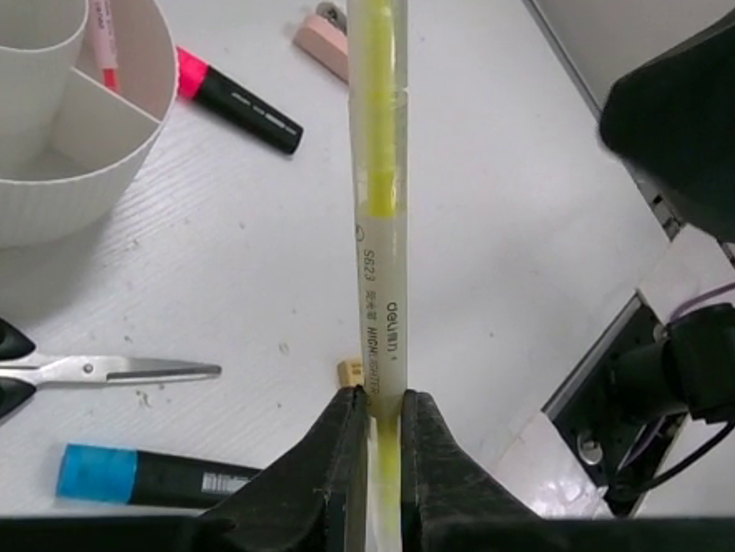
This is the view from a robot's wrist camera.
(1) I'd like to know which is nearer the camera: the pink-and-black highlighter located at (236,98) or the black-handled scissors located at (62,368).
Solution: The black-handled scissors.
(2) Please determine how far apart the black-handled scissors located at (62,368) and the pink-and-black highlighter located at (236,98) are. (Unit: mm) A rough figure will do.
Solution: 202 mm.
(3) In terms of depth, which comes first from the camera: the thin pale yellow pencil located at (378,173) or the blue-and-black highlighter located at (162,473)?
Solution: The thin pale yellow pencil.
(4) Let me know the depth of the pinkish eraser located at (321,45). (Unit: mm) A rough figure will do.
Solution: 494 mm.
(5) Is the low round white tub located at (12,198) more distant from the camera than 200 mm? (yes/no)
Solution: Yes.
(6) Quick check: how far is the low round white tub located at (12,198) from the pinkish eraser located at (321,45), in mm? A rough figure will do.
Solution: 279 mm.
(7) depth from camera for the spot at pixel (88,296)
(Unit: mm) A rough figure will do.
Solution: 358 mm.
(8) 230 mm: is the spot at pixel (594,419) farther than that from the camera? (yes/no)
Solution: Yes.
